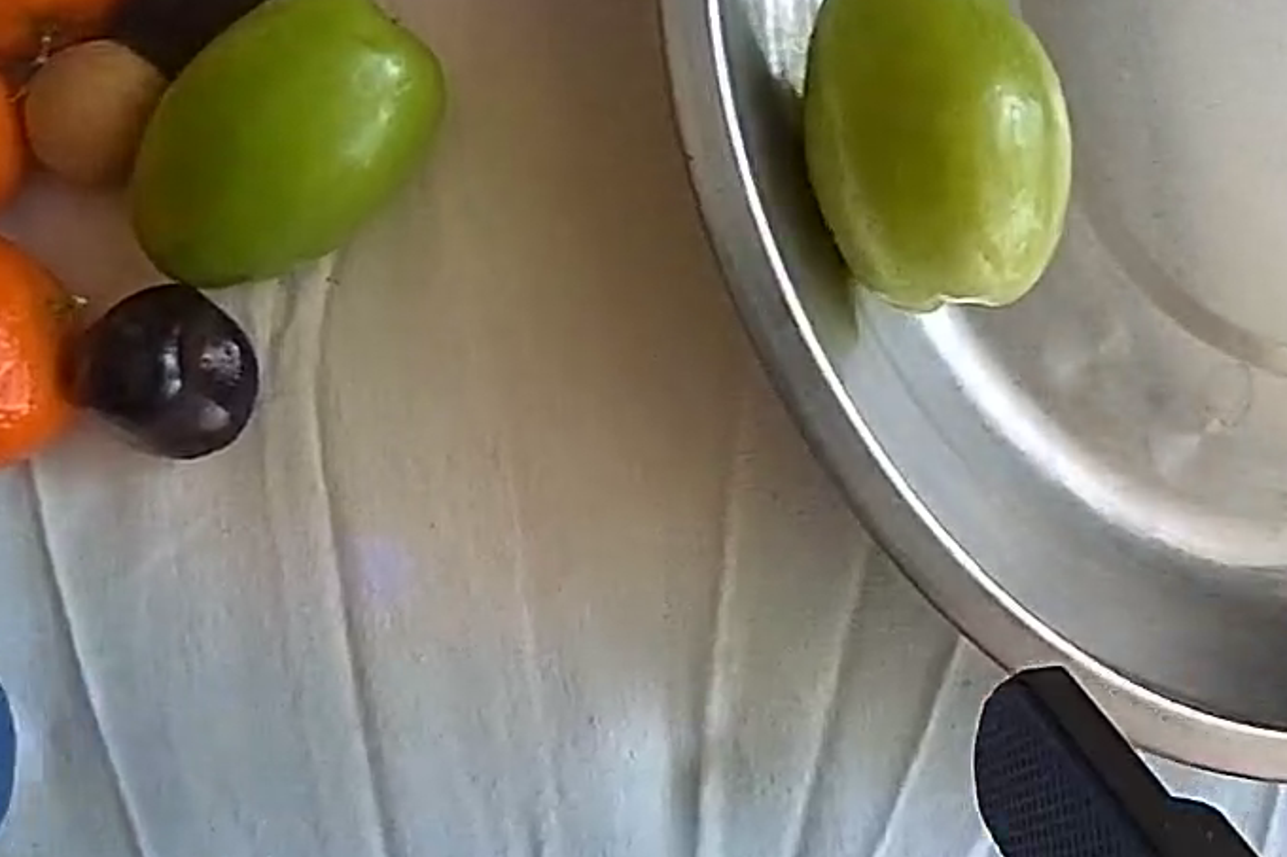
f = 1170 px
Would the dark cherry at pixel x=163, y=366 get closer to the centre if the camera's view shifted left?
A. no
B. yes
B
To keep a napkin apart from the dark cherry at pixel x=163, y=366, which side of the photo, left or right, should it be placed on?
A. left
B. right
B
